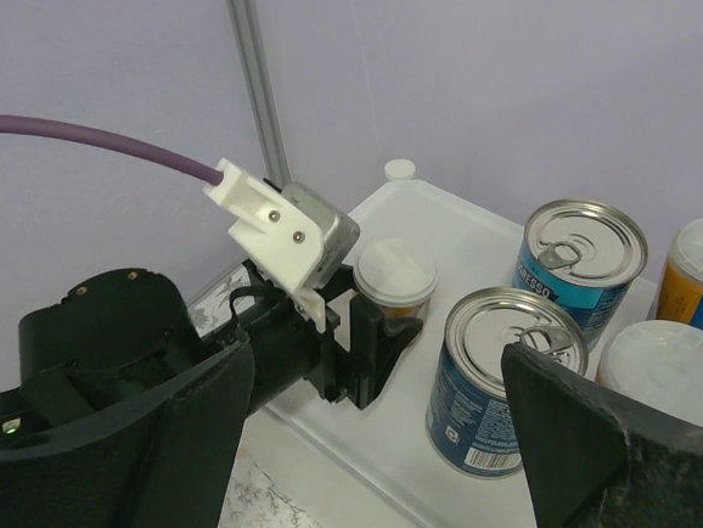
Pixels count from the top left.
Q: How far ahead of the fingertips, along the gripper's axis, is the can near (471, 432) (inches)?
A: 1.6
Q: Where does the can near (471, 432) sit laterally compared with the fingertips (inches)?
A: right 2.3
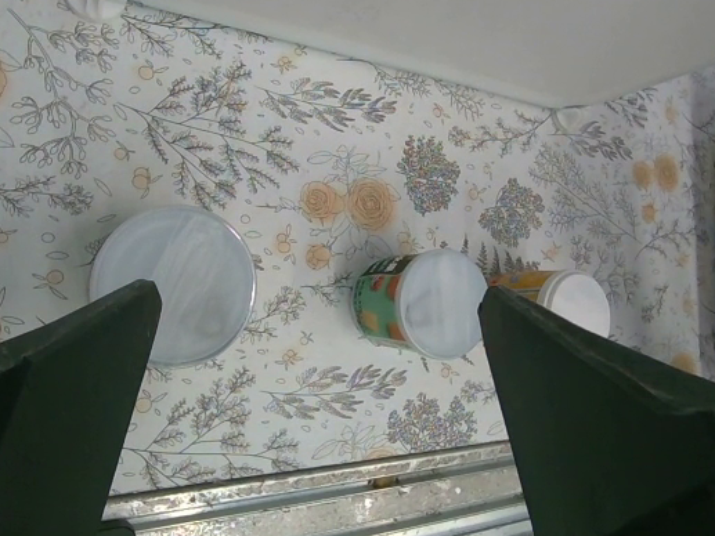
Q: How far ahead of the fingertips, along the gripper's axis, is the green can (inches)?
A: 3.6
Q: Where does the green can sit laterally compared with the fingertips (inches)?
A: right 2.2
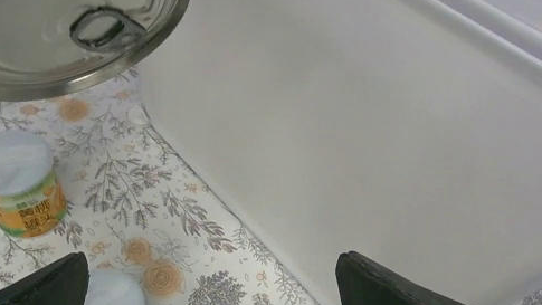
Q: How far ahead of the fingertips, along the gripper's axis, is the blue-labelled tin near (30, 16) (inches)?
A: 1.6
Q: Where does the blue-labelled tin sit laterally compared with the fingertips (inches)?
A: left 2.1
